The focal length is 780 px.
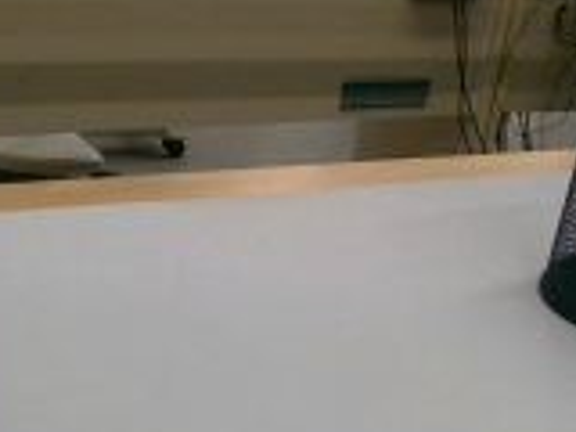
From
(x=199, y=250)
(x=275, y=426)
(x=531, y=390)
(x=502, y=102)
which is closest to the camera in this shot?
(x=275, y=426)

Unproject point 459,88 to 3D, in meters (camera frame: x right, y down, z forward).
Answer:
(0.364, -0.270, 1.712)

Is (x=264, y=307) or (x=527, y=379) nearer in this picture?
(x=527, y=379)

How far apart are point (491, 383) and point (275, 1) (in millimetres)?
1290

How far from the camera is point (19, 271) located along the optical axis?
358mm

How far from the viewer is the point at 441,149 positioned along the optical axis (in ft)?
5.988

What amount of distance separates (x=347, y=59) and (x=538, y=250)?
4.007ft

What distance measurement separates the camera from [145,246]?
398 millimetres

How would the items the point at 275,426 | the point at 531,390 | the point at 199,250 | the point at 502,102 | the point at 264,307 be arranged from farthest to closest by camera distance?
the point at 502,102 > the point at 199,250 > the point at 264,307 > the point at 531,390 > the point at 275,426

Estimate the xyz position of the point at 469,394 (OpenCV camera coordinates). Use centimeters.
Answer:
(7.1, 7.0, 30.2)

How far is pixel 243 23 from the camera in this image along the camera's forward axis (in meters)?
1.506

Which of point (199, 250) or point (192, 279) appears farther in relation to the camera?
point (199, 250)

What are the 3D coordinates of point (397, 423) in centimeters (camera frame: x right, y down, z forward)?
(4.0, 7.6, 28.1)

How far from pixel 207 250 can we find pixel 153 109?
1.167 metres

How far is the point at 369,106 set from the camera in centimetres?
167.3

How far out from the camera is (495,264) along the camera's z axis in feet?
1.359

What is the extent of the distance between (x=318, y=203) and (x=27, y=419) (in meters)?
0.248

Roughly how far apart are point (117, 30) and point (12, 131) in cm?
26.5

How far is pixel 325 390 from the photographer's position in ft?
0.966

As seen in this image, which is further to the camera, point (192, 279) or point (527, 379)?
point (192, 279)

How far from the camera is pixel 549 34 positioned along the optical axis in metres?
1.714

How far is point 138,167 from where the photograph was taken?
2102 mm

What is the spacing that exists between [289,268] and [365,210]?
0.096 m
